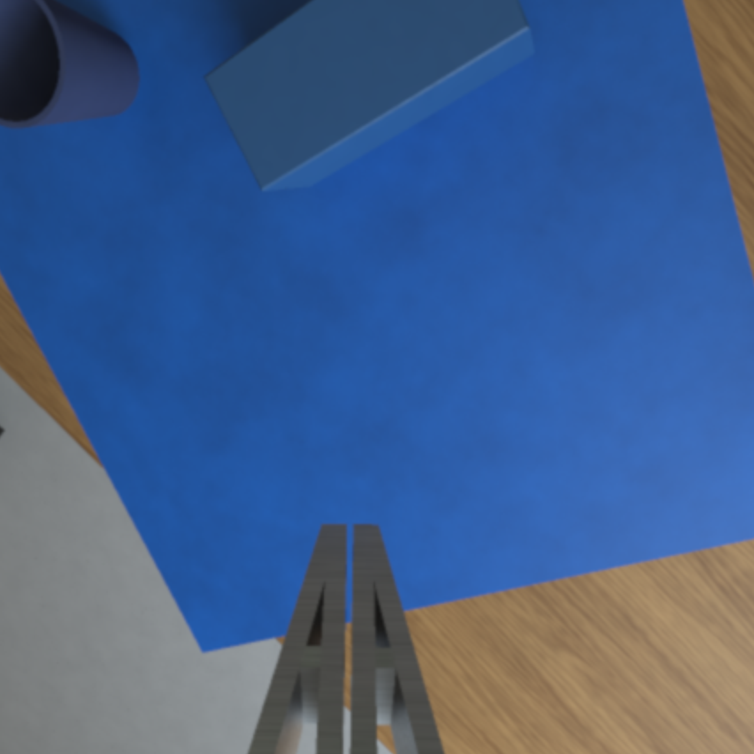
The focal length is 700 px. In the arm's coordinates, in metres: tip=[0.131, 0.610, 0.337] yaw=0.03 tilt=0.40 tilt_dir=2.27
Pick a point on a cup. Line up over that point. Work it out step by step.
Cup: pixel (25, 57)
Spot straight below the gripper: (488, 283)
Offset right in the image ~ -0.260 m
Offset up in the image ~ 0.115 m
Image right, in the arm's axes = (cos(yaw), sin(yaw)) = (cos(0.03), sin(0.03)) = (1.000, 0.030)
Image up, in the arm's axes = (-sin(yaw), cos(yaw)) = (-0.030, 1.000)
Move = offset right * image right + offset up * image up = -0.260 * (1.000, 0.030) + 0.115 * (-0.030, 1.000) = (-0.263, 0.107) m
New position = tip + move = (0.131, 0.610) + (-0.263, 0.107) = (-0.132, 0.717) m
Length of the move = sqrt((-0.263)**2 + 0.107**2) = 0.284 m
Lined up to begin with (within 0.02 m)? 0.284 >= 0.02, so no
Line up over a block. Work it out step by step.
Block: pixel (365, 66)
Spot straight below the gripper: (488, 283)
Offset right in the image ~ -0.056 m
Offset up in the image ~ 0.103 m
Image right, in the arm's axes = (cos(yaw), sin(yaw)) = (cos(0.03), sin(0.03)) = (1.000, 0.030)
Image up, in the arm's axes = (-sin(yaw), cos(yaw)) = (-0.030, 1.000)
Move = offset right * image right + offset up * image up = -0.056 * (1.000, 0.030) + 0.103 * (-0.030, 1.000) = (-0.059, 0.101) m
New position = tip + move = (0.131, 0.610) + (-0.059, 0.101) = (0.072, 0.711) m
Length of the move = sqrt((-0.059)**2 + 0.101**2) = 0.117 m
Lined up to begin with (within 0.02 m)? 0.117 >= 0.02, so no
